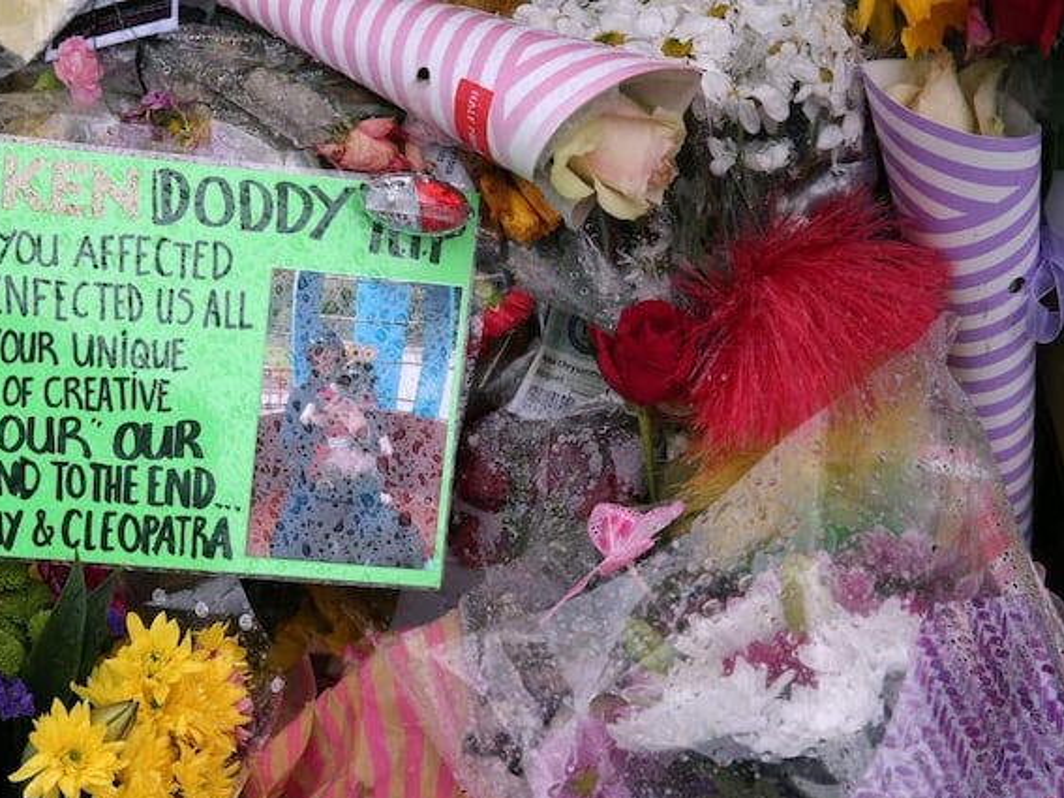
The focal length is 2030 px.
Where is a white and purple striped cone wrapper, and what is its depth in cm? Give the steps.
Position in the image: (980, 260)
Edges: (901, 61), (1029, 537)
Apparent span = √((1029 − 901)² + (537 − 61)²) = 493 px
Real span ≈ 26.1 cm
Distance from the camera = focal length × real span ÷ apparent span = 2030 × 26.1 ÷ 493 = 107.5 cm
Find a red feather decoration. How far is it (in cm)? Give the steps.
Position in the image: (804, 318)
Edges: (693, 415), (899, 235)
Apparent span = √((899 − 693)² + (415 − 235)²) = 274 px
Real span ≈ 14.0 cm
Distance from the camera = focal length × real span ÷ apparent span = 2030 × 14.0 ÷ 274 = 103.7 cm
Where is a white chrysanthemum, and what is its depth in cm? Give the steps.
Position in the image: (764, 701)
Edges: (610, 731), (918, 629)
Apparent span = √((918 − 610)² + (731 − 629)²) = 324 px
Real span ≈ 15.0 cm
Distance from the camera = focal length × real span ÷ apparent span = 2030 × 15.0 ÷ 324 = 94.0 cm
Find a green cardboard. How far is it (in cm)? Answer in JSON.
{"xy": [158, 363], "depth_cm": 109.8}
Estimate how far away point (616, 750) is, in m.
0.96
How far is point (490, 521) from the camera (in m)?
1.15
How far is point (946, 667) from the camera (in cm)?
95.1
